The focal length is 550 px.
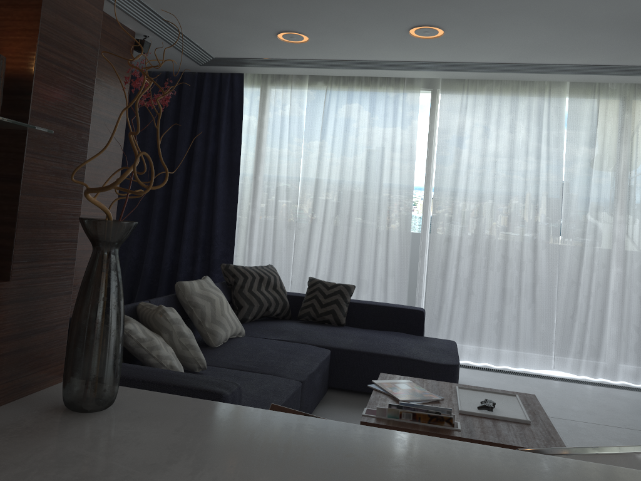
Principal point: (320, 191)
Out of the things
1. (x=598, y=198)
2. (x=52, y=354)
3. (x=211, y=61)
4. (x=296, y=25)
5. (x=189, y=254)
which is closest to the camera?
(x=52, y=354)

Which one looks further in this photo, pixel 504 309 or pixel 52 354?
pixel 504 309

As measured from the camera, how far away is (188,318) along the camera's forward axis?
359 centimetres

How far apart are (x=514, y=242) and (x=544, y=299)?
0.54 m

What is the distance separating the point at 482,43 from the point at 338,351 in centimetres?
246

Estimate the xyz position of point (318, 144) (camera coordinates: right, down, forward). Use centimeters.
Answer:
(-2, -45, 545)

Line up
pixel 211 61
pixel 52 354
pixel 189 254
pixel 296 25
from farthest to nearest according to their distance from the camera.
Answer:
pixel 189 254 > pixel 211 61 > pixel 296 25 > pixel 52 354

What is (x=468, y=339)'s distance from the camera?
495 cm

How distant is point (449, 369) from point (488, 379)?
1047 millimetres

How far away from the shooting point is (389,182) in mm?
5205

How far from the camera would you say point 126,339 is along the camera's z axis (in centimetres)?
243

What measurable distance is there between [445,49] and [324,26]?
3.22 feet

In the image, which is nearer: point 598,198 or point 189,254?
point 598,198

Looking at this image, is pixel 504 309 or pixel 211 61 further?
pixel 211 61

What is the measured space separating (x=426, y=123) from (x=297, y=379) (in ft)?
10.2

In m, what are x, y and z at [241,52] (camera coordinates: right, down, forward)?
(-0.69, -1.21, 4.83)

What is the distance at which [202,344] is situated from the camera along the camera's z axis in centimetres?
343

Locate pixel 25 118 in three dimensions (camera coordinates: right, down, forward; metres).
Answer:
(-0.53, -0.13, 0.99)

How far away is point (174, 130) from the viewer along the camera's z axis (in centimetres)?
571

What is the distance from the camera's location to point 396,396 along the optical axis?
8.44 ft

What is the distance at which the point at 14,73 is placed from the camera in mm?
1001

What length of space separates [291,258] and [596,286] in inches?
108

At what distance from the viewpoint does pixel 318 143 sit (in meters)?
5.46
